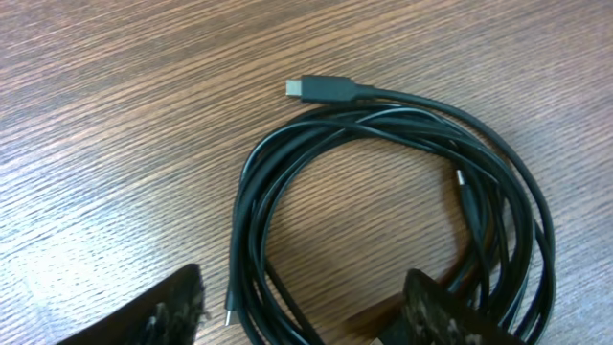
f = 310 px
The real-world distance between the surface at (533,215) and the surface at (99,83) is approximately 20.6 centimetres.
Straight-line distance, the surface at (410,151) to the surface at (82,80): 15.2 centimetres.
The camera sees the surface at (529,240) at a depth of 14.2 centimetres.
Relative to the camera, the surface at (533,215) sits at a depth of 14.4 centimetres.
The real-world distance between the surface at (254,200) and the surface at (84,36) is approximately 10.6 centimetres.
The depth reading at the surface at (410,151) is 15.0 centimetres.
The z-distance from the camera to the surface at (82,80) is 13.5 centimetres.
